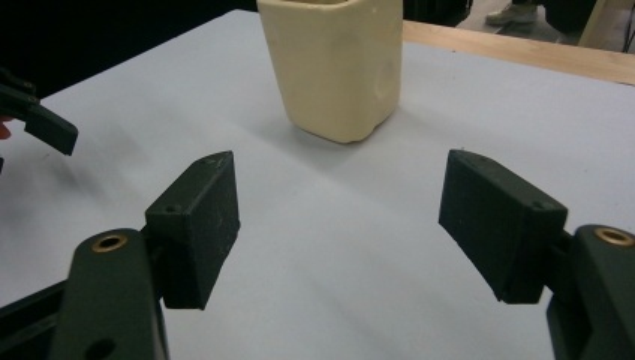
Question: Do you think the cup at (334,65) or the point at (369,168) is closer to the camera?
Answer: the cup at (334,65)

Question: Which is the far one, the point at (584,93) or the point at (375,69)?
Answer: The farther one is the point at (584,93).

Question: How far off is the point at (515,107) from whoever took this picture?
Answer: The depth is 27.6 centimetres.

Question: Work out which of the point at (472,78) and the point at (199,207) is closer to the camera.
Answer: That would be the point at (199,207).

Question: For this image, determine the depth of the point at (378,171).
Answer: It's about 24.7 centimetres away.

Question: How far would I have to move to get from the cup at (334,65) to the point at (378,171) in a straight line?
Answer: ~8.4 centimetres

